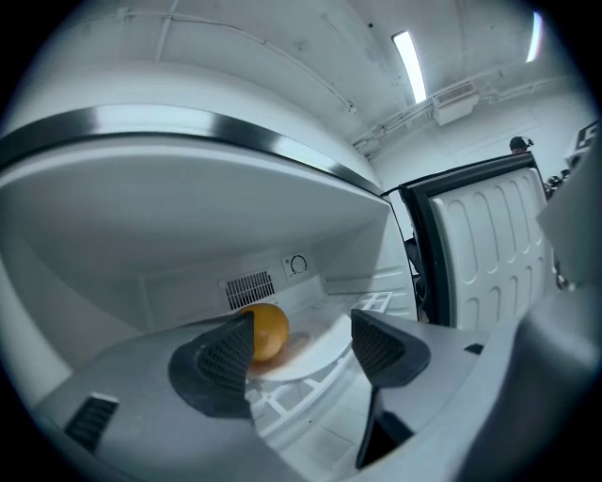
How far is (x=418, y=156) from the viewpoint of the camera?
2.130 metres

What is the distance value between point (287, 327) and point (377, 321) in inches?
4.79

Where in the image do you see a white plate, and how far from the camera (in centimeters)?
[314, 350], 13.4 centimeters

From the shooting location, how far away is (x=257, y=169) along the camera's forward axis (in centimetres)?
5.6

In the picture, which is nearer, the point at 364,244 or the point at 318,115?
the point at 364,244

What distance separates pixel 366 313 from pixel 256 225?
106mm

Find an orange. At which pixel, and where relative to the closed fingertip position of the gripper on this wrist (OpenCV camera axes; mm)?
[273, 329], offset (-38, 38, 25)

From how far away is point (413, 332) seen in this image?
0.142 feet

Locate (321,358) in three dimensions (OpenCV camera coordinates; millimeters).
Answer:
(19, 115, 117)

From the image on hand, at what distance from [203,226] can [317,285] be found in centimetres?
30.4

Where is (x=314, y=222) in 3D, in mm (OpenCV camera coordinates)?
(15, -23, 171)

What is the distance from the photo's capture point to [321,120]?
69.36 inches

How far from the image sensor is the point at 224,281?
0.212 m

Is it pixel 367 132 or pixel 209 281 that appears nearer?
pixel 209 281

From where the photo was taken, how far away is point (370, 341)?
0.203ft

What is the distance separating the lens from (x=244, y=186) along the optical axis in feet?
0.205

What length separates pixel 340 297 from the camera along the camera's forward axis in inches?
12.11

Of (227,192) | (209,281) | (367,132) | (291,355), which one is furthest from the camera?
(367,132)

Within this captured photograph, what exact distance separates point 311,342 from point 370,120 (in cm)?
307.6
